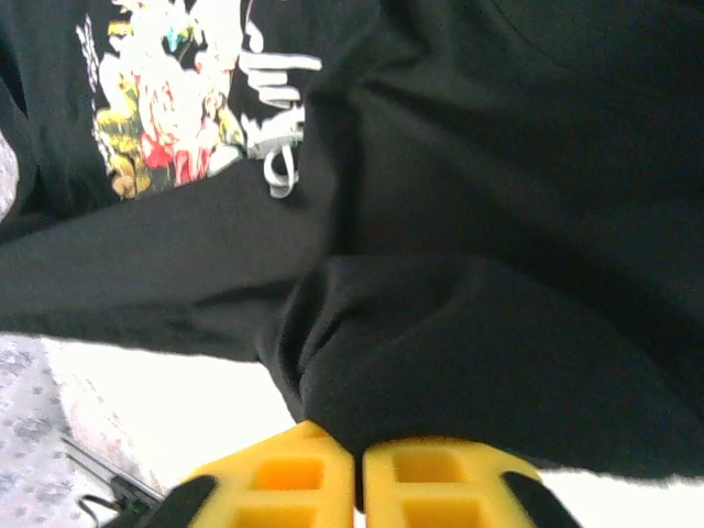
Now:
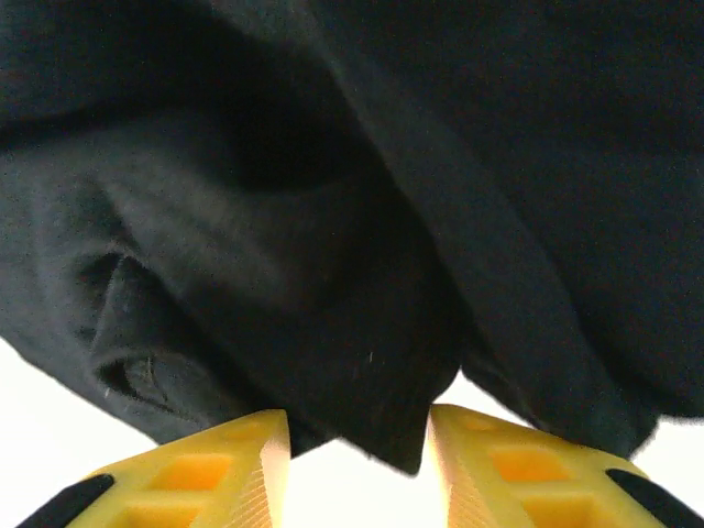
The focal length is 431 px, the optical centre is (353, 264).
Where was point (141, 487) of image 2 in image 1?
on the gripper
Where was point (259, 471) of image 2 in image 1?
on the gripper
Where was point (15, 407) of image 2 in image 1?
[277, 398]
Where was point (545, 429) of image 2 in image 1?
on the gripper
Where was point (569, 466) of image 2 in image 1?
on the gripper
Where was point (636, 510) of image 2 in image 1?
on the gripper
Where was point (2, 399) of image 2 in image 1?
[268, 393]
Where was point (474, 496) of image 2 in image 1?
on the gripper
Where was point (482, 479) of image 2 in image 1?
on the gripper
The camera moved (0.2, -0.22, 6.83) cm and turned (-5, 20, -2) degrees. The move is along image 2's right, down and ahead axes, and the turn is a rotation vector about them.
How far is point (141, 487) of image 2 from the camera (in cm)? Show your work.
Same point in image 1: it moves with the camera, so can't triangulate
Depth by eye: about 6.2 cm
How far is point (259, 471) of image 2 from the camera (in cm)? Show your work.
Same point in image 1: it moves with the camera, so can't triangulate
Depth by eye: about 7.1 cm
